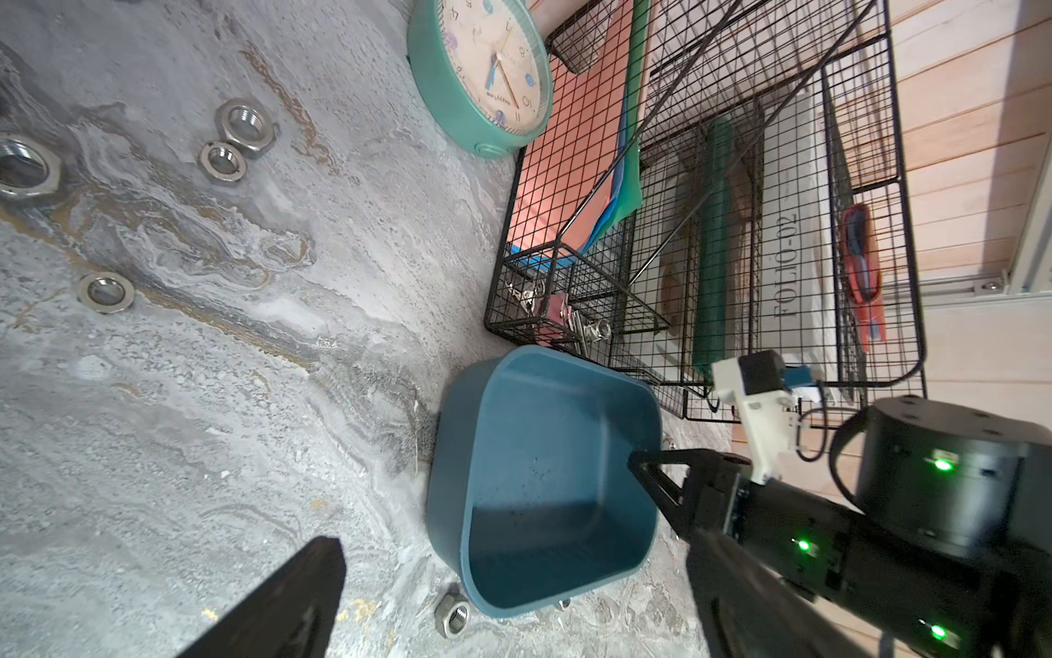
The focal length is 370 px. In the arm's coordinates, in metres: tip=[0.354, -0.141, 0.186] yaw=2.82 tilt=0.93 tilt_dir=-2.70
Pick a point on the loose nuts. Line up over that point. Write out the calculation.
Loose nuts: at (247, 125)
Where the gripper would land: (316, 454)
Gap right in the picture ≈ -0.046 m
Gap up in the picture ≈ 0.168 m
Picture right, in the arm's axes = (cos(yaw), sin(yaw)) = (cos(2.82), sin(2.82)) = (-0.949, 0.316)
Picture up, in the arm's axes = (-sin(yaw), cos(yaw)) = (-0.316, -0.949)
Move = gap right × picture right + gap up × picture up = -0.046 × (-0.949, 0.316) + 0.168 × (-0.316, -0.949) = (-0.009, -0.174) m
New position = tip + move = (0.354, -0.141) + (-0.009, -0.174) = (0.345, -0.315) m
Length of the move = √((-0.009)² + (-0.174)²) = 0.174 m
Lined up already (within 0.02 m)? 0.174 ≥ 0.02, so no
